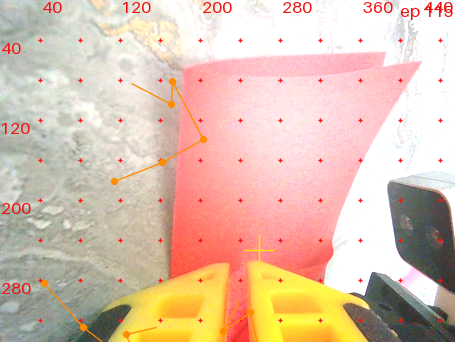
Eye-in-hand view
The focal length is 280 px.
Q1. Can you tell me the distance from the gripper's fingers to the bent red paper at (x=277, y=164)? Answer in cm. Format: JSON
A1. {"answer_cm": 4.1}

